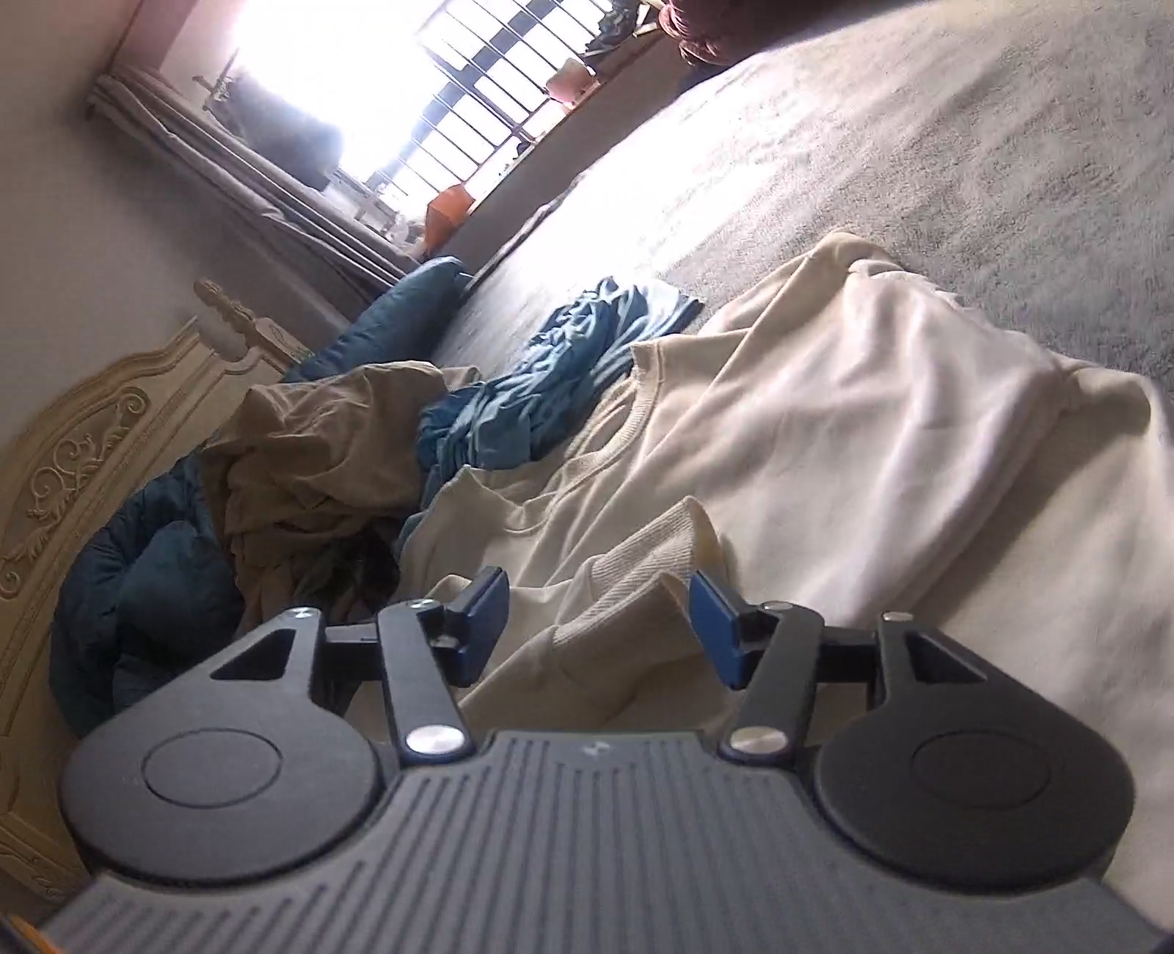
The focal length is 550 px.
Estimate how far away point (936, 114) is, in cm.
27.8
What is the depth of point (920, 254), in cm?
23.7
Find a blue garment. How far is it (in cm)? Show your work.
Position in the image: (507, 422)
Edges: (427, 474), (675, 289)
Size in the image = sqrt((675 - 427)^2 + (474 - 289)^2) = 309 px
Physical size: about 26.4 cm
Depth = focal length * physical size / size in the image = 550 * 26.4 / 309 = 47.0 cm
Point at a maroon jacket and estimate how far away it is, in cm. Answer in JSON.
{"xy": [715, 31], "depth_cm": 85.0}
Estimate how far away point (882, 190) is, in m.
0.288
